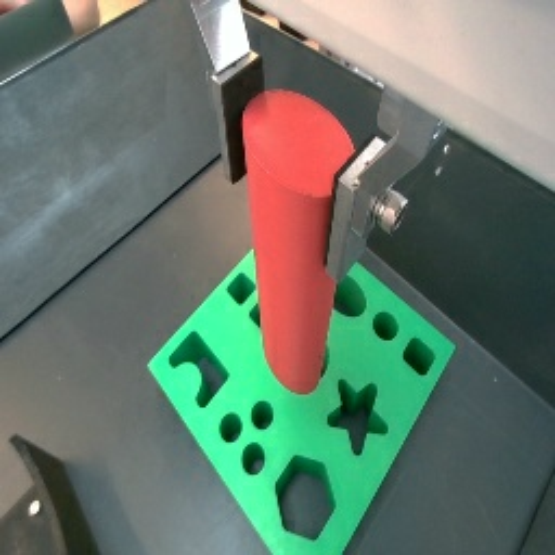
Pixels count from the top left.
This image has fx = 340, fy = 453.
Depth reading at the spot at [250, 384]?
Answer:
From the lens, the spot at [250, 384] is about 34.6 centimeters away.
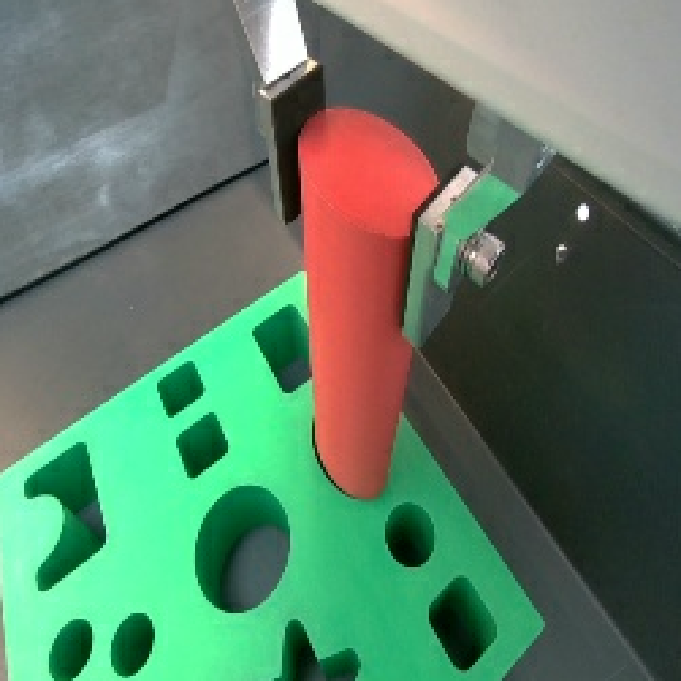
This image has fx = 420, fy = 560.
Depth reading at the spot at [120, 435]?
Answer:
From the lens, the spot at [120, 435] is about 26.9 centimeters away.
